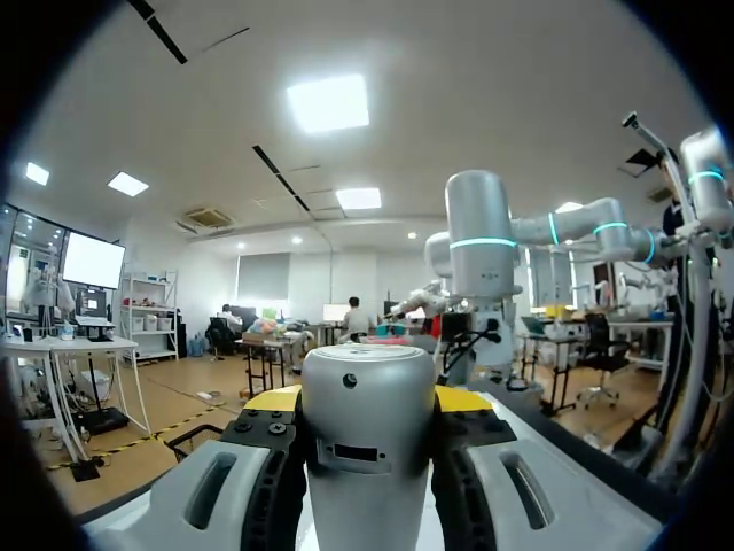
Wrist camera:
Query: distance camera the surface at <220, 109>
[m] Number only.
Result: 1.333
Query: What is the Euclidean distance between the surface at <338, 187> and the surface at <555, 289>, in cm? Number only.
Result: 428.0
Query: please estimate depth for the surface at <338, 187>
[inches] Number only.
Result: 120.2
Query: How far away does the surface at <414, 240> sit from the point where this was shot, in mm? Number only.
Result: 4964
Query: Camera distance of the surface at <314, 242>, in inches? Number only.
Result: 191.9
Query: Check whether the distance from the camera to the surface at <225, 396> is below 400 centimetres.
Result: yes
